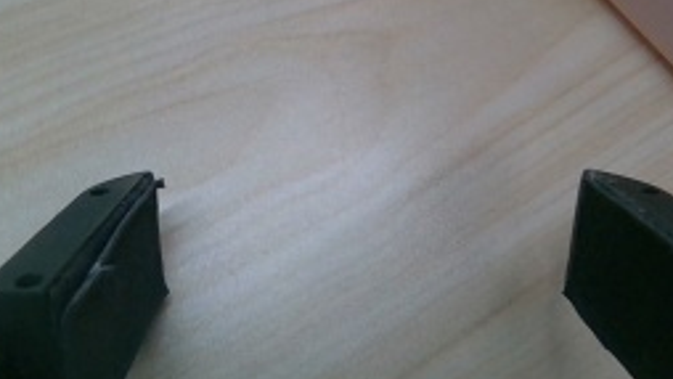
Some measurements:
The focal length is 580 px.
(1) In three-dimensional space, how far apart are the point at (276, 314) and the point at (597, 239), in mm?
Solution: Roughly 55 mm.
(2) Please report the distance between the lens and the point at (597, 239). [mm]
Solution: About 90 mm from the camera.
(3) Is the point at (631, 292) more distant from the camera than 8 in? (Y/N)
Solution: N.
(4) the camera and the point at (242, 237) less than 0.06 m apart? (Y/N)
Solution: N.
